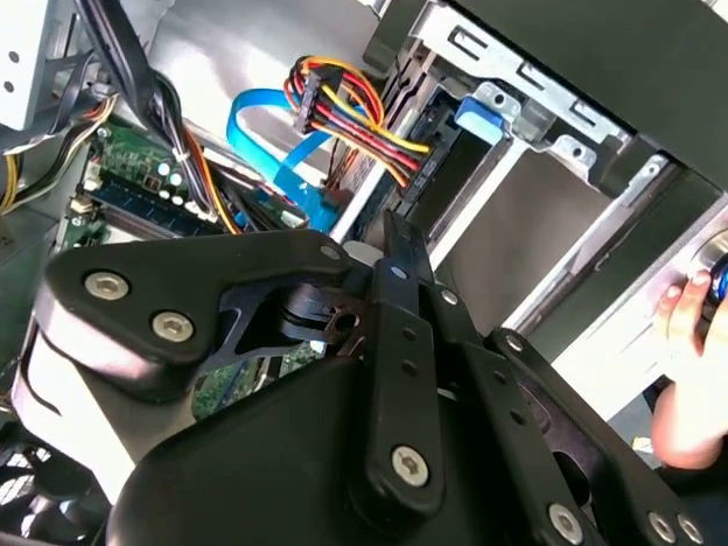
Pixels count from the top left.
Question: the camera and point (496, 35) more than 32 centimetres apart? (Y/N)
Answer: N.

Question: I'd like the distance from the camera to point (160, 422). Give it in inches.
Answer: ~2.8 inches.

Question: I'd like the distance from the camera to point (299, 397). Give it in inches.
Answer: ~3.1 inches.

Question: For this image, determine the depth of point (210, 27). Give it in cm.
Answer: ~28.2 centimetres.

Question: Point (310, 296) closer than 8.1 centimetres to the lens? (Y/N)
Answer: N.

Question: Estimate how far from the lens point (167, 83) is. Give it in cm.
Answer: ~24.0 centimetres.

